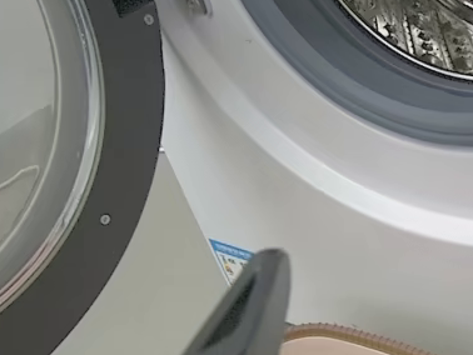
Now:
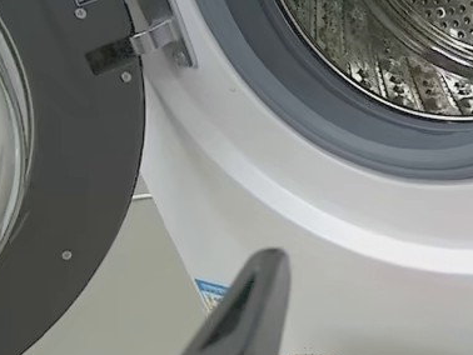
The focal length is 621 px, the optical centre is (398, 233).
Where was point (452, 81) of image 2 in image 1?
out of view
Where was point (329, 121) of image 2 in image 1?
[352, 78]
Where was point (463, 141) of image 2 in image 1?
out of view
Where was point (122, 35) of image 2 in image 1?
out of view
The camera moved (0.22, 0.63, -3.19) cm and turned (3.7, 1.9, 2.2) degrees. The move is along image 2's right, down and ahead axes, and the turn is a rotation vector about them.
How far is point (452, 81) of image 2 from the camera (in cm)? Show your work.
In image 1: out of view, so can't triangulate
Depth ≈ 78.2 cm
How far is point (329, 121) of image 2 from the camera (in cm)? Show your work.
In image 1: (352, 78)
Lens distortion: small
Corrected for the turn = (352, 78) rotated by (-3.7, -1.9, -2.2) degrees = (327, 122)
Shift in x = 327 - 329 = -2 px, too small to triangulate
Depth ≈ 50.8 cm
